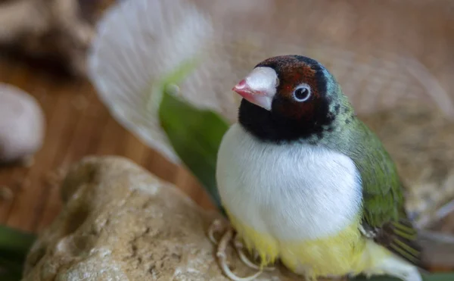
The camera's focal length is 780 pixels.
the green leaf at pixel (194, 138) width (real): 17 millimetres
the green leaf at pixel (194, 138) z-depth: 224 millimetres
